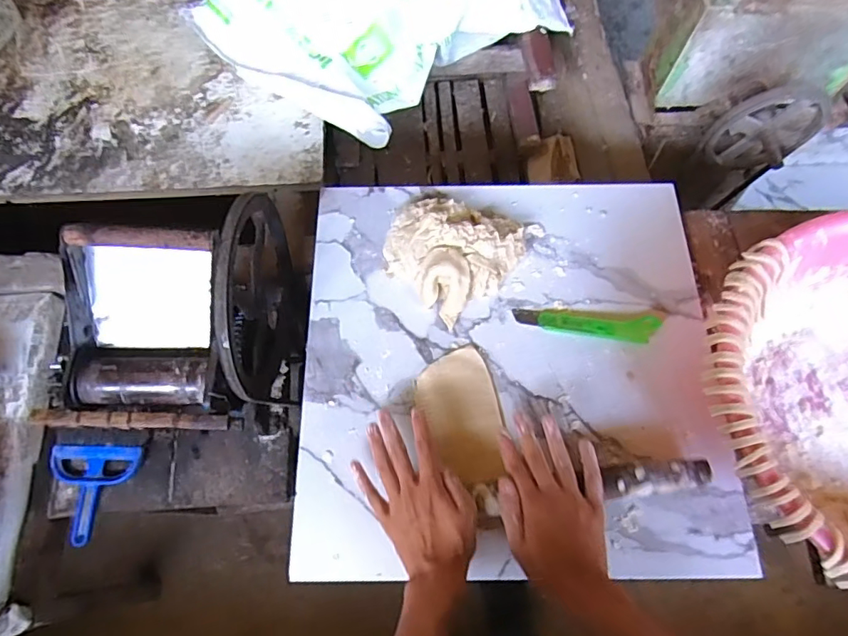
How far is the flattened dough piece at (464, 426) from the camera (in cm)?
60.2
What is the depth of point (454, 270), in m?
0.624
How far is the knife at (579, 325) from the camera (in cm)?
64.0
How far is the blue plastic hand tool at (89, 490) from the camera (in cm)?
77.5
